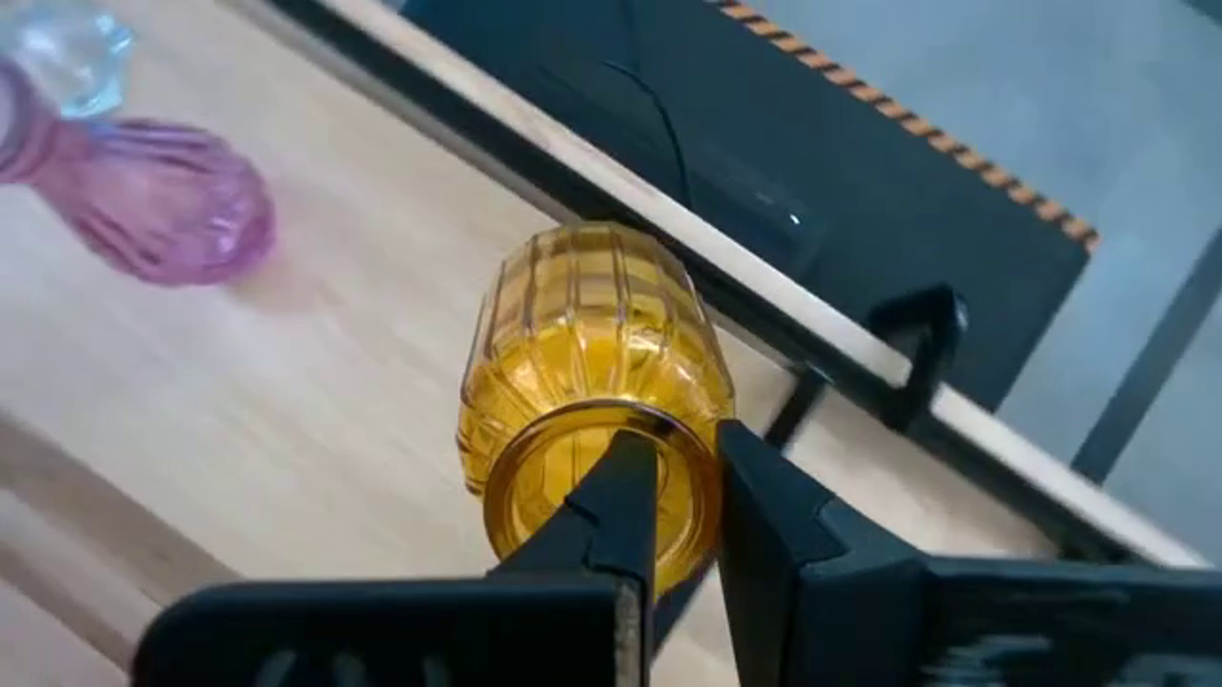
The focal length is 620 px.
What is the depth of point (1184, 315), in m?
1.238
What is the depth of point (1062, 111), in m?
1.281
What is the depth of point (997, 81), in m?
1.289
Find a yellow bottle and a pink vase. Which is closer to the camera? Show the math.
Yellow bottle: at (596, 361), depth ≈ 10.3 cm
Pink vase: at (159, 197), depth ≈ 20.7 cm
Comparison: 10.3 < 20.7
Closer to the camera: yellow bottle
